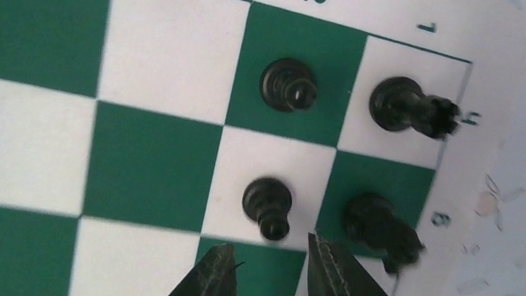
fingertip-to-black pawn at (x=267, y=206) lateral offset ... Left by 4 mm.
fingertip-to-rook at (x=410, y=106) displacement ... Right by 36 mm, then up by 31 mm, then forward by 29 mm.
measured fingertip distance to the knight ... 34 mm.
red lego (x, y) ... Not in the image.
